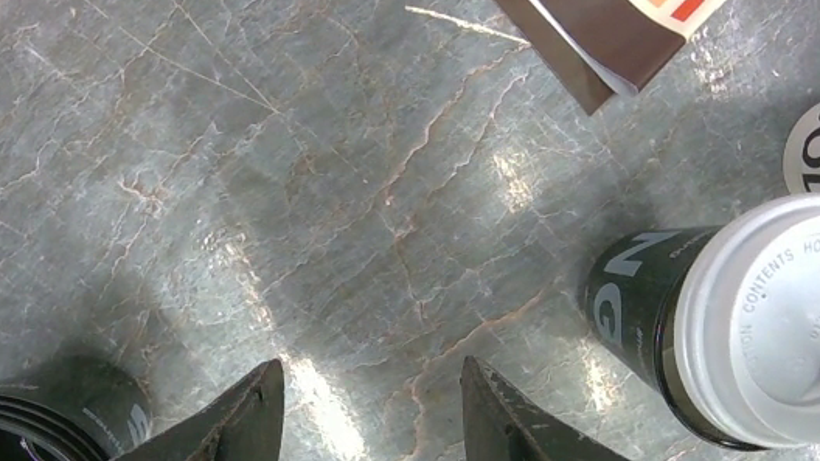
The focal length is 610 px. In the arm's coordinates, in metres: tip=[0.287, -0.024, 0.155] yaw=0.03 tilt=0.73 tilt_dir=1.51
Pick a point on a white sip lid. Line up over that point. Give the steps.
White sip lid: at (771, 308)
Where the gripper would land: (350, 287)
Gap right in the image ~ 0.136 m
Gap up in the image ~ 0.006 m (as if seen from straight overhead; perspective puts the point's pixel below the landing spot)
Image right, in the arm's axes = (cos(yaw), sin(yaw)) = (cos(0.03), sin(0.03)) = (1.000, 0.030)
Image up, in the arm's axes = (-sin(yaw), cos(yaw)) = (-0.030, 1.000)
Move = gap right * image right + gap up * image up = 0.136 * (1.000, 0.030) + 0.006 * (-0.030, 1.000) = (0.136, 0.010) m
New position = tip + move = (0.287, -0.024) + (0.136, 0.010) = (0.423, -0.014) m
Distance to move = sqrt(0.136**2 + 0.010**2) = 0.136 m
Already lined up (within 0.02 m)? 0.136 >= 0.02, so no
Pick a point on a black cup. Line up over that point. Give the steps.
Black cup: at (637, 278)
Where the gripper would land: (350, 287)
Gap right in the image ~ 0.112 m
Gap up in the image ~ 0.011 m
Image right, in the arm's axes = (cos(yaw), sin(yaw)) = (cos(0.03), sin(0.03)) = (1.000, 0.030)
Image up, in the arm's axes = (-sin(yaw), cos(yaw)) = (-0.030, 1.000)
Move = gap right * image right + gap up * image up = 0.112 * (1.000, 0.030) + 0.011 * (-0.030, 1.000) = (0.112, 0.014) m
New position = tip + move = (0.287, -0.024) + (0.112, 0.014) = (0.399, -0.010) m
Distance to move = sqrt(0.112**2 + 0.014**2) = 0.113 m
Already lined up (within 0.02 m)? 0.113 >= 0.02, so no
